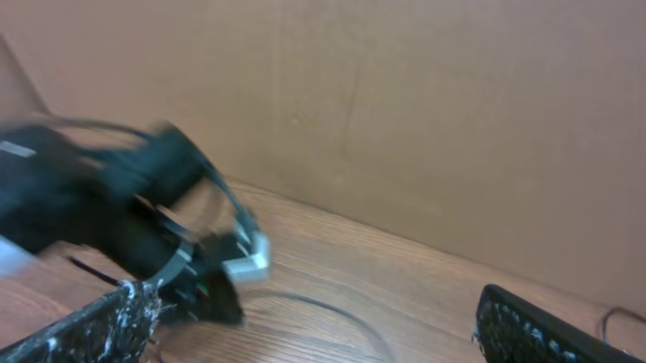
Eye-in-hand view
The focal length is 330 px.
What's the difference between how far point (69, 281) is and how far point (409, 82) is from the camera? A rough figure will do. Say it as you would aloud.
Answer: eleven centimetres
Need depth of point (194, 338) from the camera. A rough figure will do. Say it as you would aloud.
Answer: fifty-five centimetres
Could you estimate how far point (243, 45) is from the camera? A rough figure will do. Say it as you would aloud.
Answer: fifty-four centimetres
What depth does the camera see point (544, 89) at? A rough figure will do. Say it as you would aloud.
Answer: forty-two centimetres
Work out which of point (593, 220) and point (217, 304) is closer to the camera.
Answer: point (217, 304)
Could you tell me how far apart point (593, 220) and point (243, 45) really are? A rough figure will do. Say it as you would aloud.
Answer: sixty-four centimetres
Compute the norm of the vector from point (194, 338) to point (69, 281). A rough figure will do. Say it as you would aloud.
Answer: twenty-six centimetres
